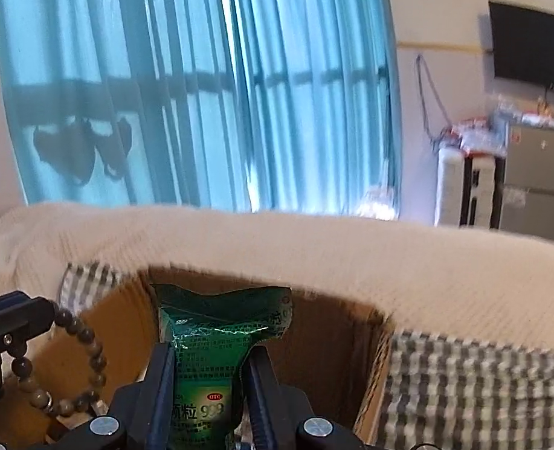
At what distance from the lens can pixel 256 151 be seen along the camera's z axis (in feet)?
7.50

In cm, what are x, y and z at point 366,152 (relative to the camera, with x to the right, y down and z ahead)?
(52.9, -42.3, 211.5)

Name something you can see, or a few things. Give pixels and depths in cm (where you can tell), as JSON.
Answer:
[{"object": "checked cloth", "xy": [543, 428]}, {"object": "green medicine sachet", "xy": [217, 368], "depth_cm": 9.9}]

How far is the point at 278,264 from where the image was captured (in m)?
0.47

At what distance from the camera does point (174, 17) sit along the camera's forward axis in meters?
1.46

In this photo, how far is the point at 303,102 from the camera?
2134mm

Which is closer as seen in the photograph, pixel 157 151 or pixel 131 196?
pixel 131 196

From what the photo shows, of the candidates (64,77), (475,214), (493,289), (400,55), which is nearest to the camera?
(493,289)

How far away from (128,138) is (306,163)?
1251 millimetres

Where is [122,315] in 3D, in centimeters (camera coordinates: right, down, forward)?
(-12.7, 7.5, 28.5)

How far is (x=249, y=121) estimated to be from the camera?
2215mm

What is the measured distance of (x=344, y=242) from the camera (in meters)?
0.52

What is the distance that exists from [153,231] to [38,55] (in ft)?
2.51

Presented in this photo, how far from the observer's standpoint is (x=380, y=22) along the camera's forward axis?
1781 millimetres

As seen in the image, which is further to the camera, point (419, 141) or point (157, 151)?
point (419, 141)

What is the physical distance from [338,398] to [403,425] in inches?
2.74

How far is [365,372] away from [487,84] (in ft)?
6.44

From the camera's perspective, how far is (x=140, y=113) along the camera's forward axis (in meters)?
1.26
